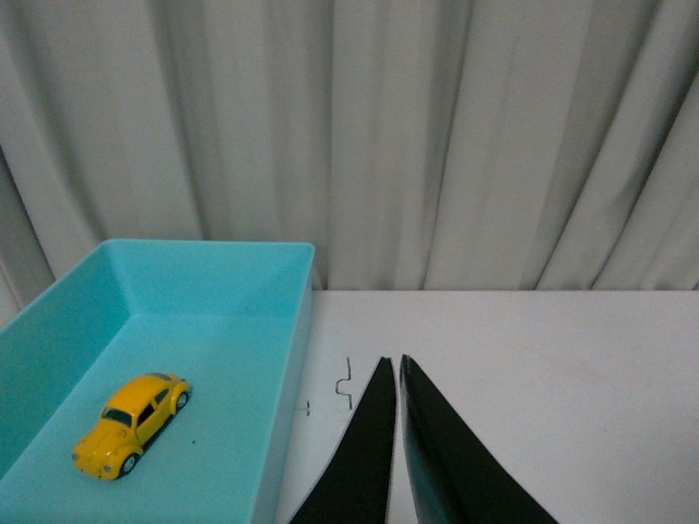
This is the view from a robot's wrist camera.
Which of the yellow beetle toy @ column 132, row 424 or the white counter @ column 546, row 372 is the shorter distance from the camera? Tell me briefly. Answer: Going with the yellow beetle toy.
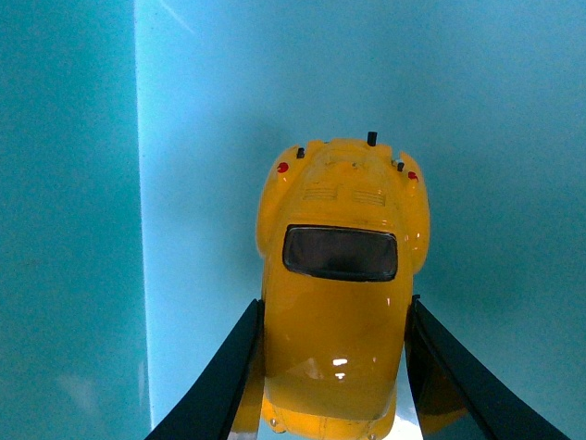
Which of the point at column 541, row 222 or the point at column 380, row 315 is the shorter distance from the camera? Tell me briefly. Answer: Going with the point at column 380, row 315.
